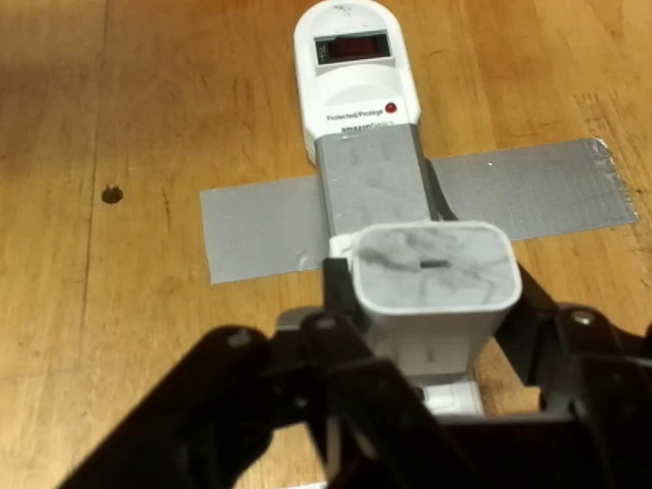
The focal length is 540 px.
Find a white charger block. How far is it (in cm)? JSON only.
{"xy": [435, 271], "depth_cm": 14.2}
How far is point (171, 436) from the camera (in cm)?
8.7
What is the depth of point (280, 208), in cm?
24.3
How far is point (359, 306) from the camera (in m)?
0.140
